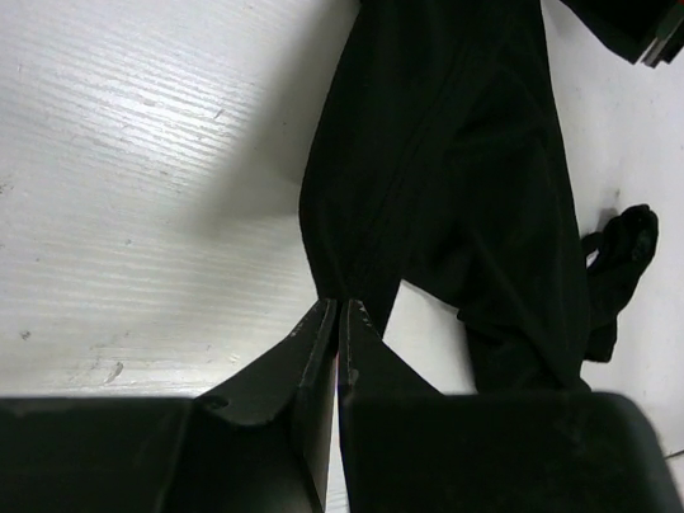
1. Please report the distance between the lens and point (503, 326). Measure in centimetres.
30.1 centimetres
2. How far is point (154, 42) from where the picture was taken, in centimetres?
17.2 centimetres
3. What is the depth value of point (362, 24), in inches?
8.8 inches
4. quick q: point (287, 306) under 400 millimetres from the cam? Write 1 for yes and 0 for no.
1
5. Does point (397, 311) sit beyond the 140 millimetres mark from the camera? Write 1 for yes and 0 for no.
1
